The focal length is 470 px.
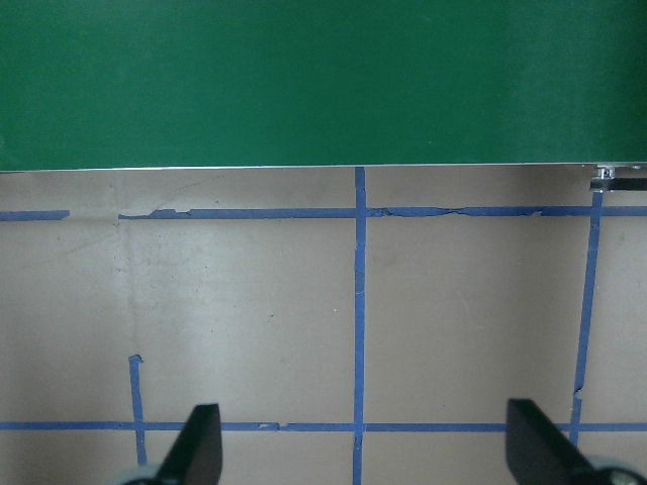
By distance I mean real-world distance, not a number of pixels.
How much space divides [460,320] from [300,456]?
0.779ft

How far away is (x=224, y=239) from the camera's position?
48.9 centimetres

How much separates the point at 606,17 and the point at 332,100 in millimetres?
232

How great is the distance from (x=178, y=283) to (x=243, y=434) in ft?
0.618

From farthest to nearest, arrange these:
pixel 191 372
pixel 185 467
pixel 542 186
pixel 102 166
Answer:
pixel 191 372 > pixel 542 186 > pixel 102 166 > pixel 185 467

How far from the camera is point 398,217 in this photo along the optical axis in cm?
48.0

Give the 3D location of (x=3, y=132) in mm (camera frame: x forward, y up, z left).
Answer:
(398, 93, 277)

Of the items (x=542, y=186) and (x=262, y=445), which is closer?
(x=542, y=186)

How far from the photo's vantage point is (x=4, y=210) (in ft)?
1.601

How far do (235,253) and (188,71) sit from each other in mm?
186

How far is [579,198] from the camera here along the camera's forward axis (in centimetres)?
47.3

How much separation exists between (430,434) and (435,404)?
0.122 ft

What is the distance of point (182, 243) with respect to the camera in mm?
490

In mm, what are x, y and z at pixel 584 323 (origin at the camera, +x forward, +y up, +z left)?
(497, -87, -274)

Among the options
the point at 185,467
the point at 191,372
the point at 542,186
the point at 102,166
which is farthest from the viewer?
the point at 191,372

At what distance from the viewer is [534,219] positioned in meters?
0.478

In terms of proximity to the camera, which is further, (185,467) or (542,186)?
(542,186)

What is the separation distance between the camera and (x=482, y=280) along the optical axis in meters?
0.491

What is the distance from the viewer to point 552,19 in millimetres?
378

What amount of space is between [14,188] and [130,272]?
0.146 metres

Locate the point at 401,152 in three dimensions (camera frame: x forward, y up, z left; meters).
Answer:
(0.394, 0.076, -0.062)

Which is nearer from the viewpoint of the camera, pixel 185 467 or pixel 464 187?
pixel 185 467

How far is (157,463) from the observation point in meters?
0.539
